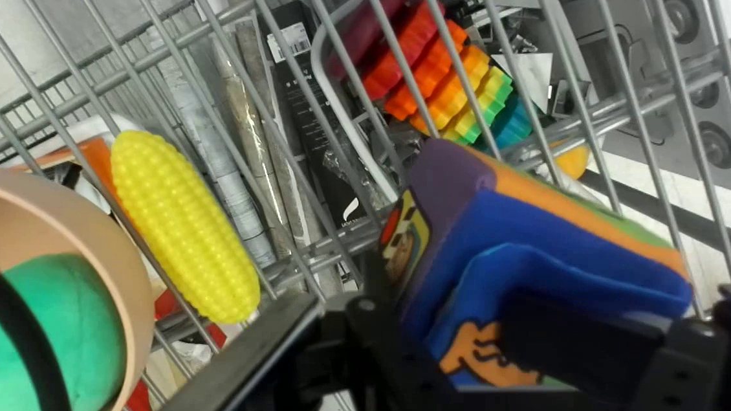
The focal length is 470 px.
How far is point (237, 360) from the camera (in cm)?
10.0
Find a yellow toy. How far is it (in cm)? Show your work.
Position in the image: (182, 227)
Edge pixels: (150, 249), (218, 203)
Span in pixels = √((218 − 150)² + (249 − 203)²) = 82 px
Actual span ≈ 3.2 cm
Distance = focal length × actual span / span in pixels = 470 × 3.2 / 82 = 18.3 cm
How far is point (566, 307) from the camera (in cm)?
12.7
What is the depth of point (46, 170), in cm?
56.8
